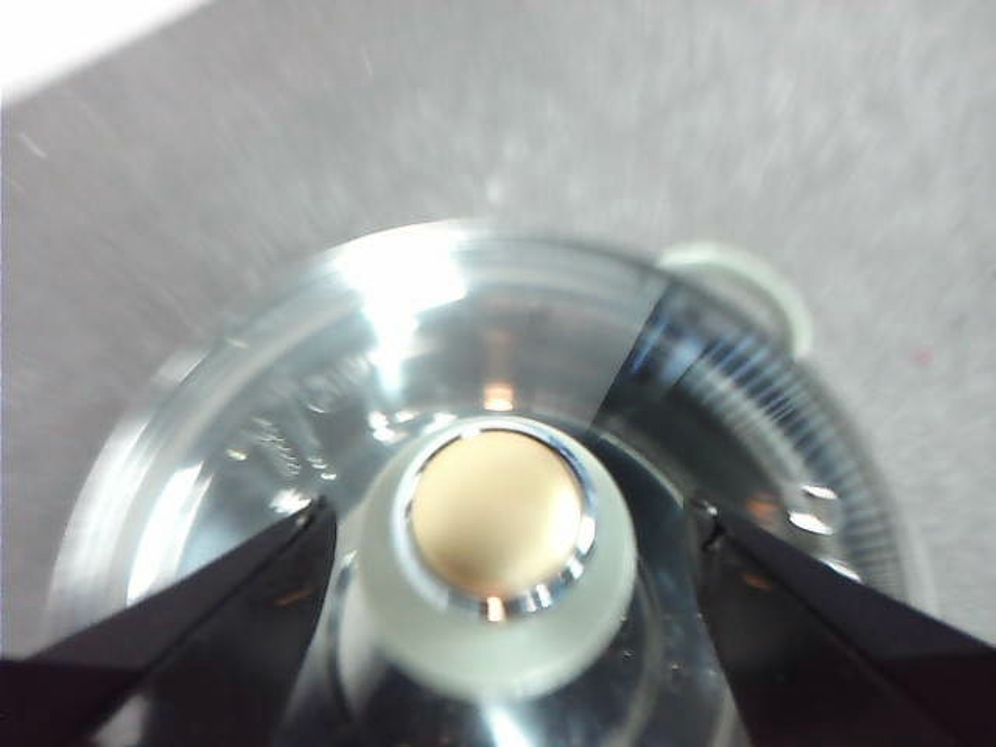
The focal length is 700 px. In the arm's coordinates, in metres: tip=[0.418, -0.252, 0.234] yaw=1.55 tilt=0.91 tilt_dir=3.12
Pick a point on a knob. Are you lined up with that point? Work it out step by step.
Knob: at (494, 567)
Where the gripper would land if it went straight down: (509, 560)
Gap right in the picture ≈ -0.003 m
Gap up in the picture ≈ -0.002 m
Picture right, in the arm's axes = (cos(yaw), sin(yaw)) = (cos(1.55), sin(1.55)) = (0.021, 1.000)
Picture up, in the arm's axes = (-sin(yaw), cos(yaw)) = (-1.000, 0.021)
Move = gap right × picture right + gap up × picture up = -0.003 × (0.021, 1.000) + (-0.002) × (-1.000, 0.021) = (0.002, -0.003) m
New position = tip + move = (0.418, -0.252) + (0.002, -0.003) = (0.420, -0.255) m
Length of the move = √(0.002² + (-0.003)²) = 0.004 m
Lined up (within 0.02 m)? 0.004 < 0.02, so yes
